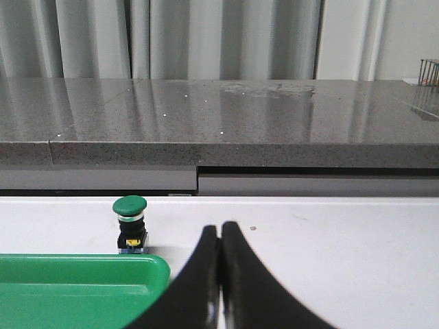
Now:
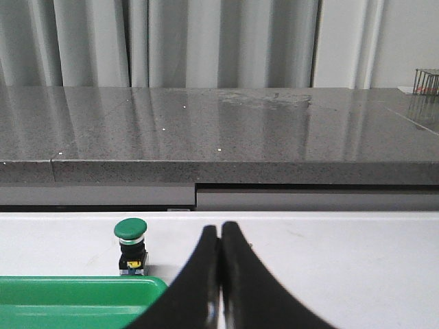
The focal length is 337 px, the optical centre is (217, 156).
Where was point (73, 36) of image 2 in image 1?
[74, 27]
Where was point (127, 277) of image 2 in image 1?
[126, 256]
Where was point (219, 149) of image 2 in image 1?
[222, 132]
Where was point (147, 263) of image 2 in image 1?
[146, 244]
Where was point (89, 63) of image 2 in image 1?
[90, 55]
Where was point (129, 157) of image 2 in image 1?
[129, 140]
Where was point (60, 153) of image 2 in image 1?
[59, 135]
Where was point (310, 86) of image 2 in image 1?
[313, 78]
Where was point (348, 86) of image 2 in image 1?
[352, 78]
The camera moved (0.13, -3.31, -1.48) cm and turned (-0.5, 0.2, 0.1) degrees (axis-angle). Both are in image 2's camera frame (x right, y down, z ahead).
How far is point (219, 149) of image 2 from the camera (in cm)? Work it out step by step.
In image 1: (222, 132)
Lens distortion: small
Corrected for the turn = (222, 132) rotated by (0.5, -0.2, -0.1) degrees = (221, 129)
Parallax in y = 129 - 149 = -20 px
Pixels from centre = 129 - 156 = -27 px
Depth = (focal length * move down - pixels from centre * move ahead) / parallax = (337 * (-3.31) - (-27) * (-1.48)) / (-20) = (-1115.47 - 39.96) / (-20) = -1155.43 / (-20) = 57.8 cm
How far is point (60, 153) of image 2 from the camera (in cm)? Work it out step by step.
In image 1: (59, 135)
Lens distortion: small
Corrected for the turn = (59, 135) rotated by (0.5, -0.2, -0.1) degrees = (57, 132)
Parallax in y = 132 - 153 = -21 px
Pixels from centre = 132 - 156 = -24 px
Depth = (focal length * move down - pixels from centre * move ahead) / parallax = (337 * (-3.31) - (-24) * (-1.48)) / (-21) = (-1115.47 - 35.52) / (-21) = -1150.99 / (-21) = 54.8 cm
